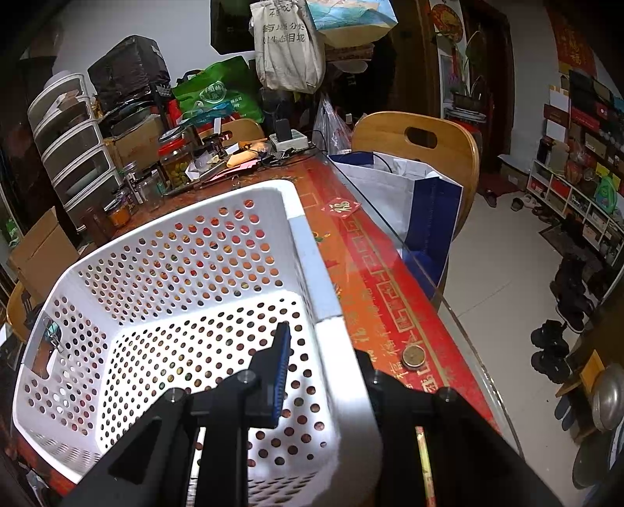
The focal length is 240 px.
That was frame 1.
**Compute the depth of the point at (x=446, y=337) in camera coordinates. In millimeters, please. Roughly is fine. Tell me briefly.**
Depth: 189 millimeters.

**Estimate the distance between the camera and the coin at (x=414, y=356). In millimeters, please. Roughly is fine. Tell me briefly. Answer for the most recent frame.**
Approximately 181 millimeters.

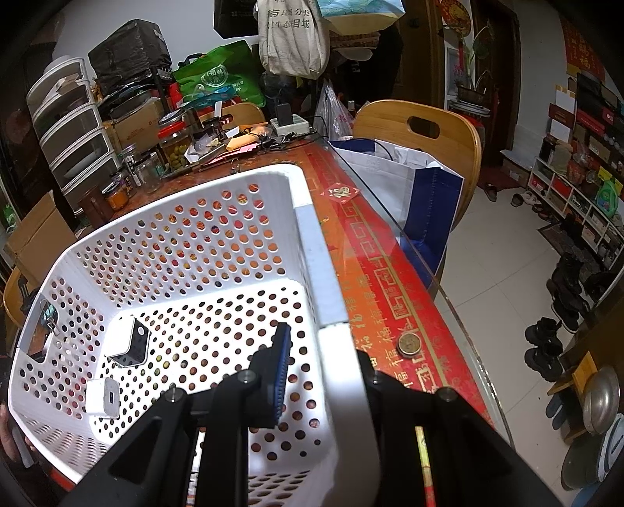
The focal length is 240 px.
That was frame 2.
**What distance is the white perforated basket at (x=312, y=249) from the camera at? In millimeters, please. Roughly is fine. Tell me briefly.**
Estimated at 100 millimeters.

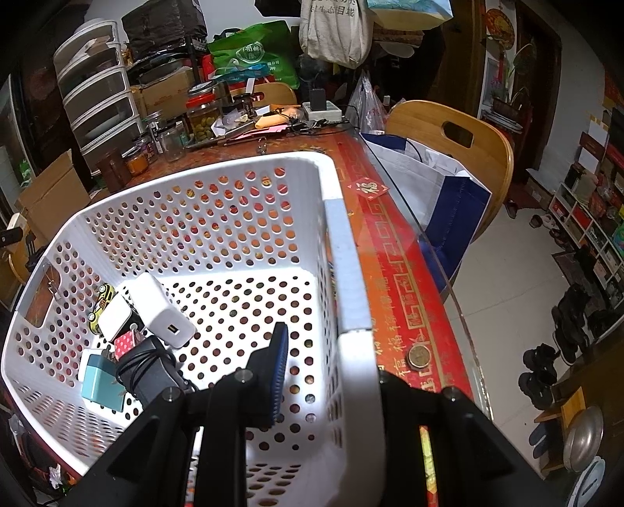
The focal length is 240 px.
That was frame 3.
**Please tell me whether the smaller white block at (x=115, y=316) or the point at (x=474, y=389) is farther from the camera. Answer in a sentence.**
The smaller white block at (x=115, y=316) is more distant.

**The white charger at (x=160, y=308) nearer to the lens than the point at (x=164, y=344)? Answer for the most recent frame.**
Yep

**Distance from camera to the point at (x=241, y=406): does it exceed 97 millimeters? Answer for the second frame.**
Nope

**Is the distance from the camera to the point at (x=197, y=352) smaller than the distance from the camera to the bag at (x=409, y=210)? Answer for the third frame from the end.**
Yep

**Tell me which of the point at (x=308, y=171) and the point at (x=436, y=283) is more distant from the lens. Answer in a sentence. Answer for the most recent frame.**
The point at (x=436, y=283) sits farther back.

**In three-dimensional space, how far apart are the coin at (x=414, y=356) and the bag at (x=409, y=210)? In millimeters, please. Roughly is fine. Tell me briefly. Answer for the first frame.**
Close to 367 millimeters.

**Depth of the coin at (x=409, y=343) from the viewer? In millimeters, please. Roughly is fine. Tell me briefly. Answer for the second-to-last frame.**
Somewhere near 185 millimeters.

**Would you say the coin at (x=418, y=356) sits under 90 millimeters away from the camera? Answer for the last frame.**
Nope

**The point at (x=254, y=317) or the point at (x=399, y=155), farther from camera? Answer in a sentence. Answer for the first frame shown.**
The point at (x=399, y=155) is the more distant one.

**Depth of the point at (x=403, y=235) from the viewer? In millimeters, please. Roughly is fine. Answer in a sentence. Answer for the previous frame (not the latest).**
The depth is 282 millimeters.

